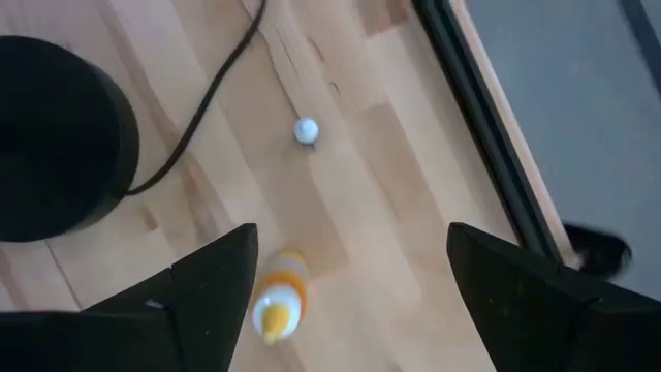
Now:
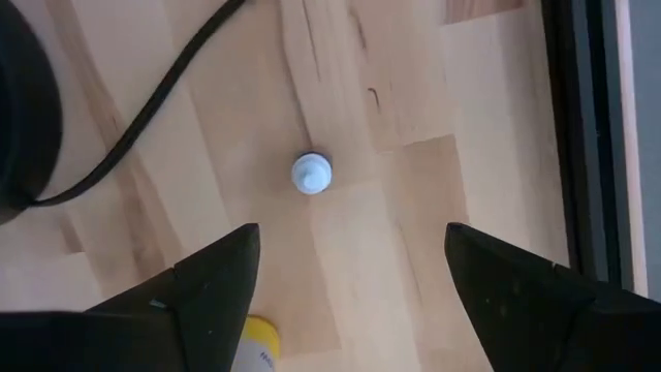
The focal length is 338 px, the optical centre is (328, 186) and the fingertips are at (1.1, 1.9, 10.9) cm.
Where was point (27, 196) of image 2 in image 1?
[122, 190]
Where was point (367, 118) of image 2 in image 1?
[333, 99]
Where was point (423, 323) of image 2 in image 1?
[406, 236]
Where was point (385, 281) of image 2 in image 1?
[370, 207]
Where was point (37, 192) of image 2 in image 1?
[128, 186]
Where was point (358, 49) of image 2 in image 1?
[319, 61]
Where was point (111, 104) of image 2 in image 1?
[170, 125]
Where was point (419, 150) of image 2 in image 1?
[371, 112]
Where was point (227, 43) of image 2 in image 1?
[239, 73]
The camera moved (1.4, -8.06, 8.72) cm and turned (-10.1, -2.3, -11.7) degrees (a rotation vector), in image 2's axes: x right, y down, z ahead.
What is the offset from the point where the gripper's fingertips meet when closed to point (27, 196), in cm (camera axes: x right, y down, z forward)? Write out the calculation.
Same point in image 1: (122, 190)
Lens distortion: small
Corrected for the turn = (122, 190) rotated by (10.1, 2.3, 11.7) degrees = (145, 90)
Disparity in x = 145 - 27 = 118 px
Pixels from centre = 145 - 328 = -183 px
Depth = (focal length * move right - pixels from centre * move ahead) / disparity = (338 * 1.4 - (-183) * 8.72) / 118 = (473.2 - (-1595.76)) / 118 = 2068.96 / 118 = 17.5 cm
Right of the camera ~ -15.9 cm
Down from the camera ~ 0.5 cm
From the fingertips = (right, down, depth) - fingertips = (-15.9, 0.5, 17.5) - (1.1, 1.9, 10.9) = (-17.0, -1.4, 6.6) cm
Between the fingers? no
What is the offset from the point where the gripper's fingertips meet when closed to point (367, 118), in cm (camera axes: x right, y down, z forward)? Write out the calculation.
Same point in image 1: (333, 99)
Lens distortion: small
Corrected for the turn = (333, 99) rotated by (10.1, 2.3, 11.7) degrees = (372, 36)
Disparity in y = 36 - 118 = -82 px
Pixels from centre = 36 - 186 = -150 px
Depth = (focal length * move down - pixels from centre * move ahead) / disparity = (338 * (-8.06) - (-150) * 8.72) / (-82) = (-2724.28 - (-1308)) / (-82) = -1416.28 / (-82) = 17.3 cm
Right of the camera = (x - centre x) * depth / focal length = (367 - 328) * 17.3 / 338 = 2.0 cm
Down from the camera = (y - centre y) * depth / focal length = (118 - 186) * 17.3 / 338 = -3.5 cm
From the fingertips = (right, down, depth) - fingertips = (2.0, -3.5, 17.3) - (1.1, 1.9, 10.9) = (0.9, -5.4, 6.4) cm
Between the fingers? no
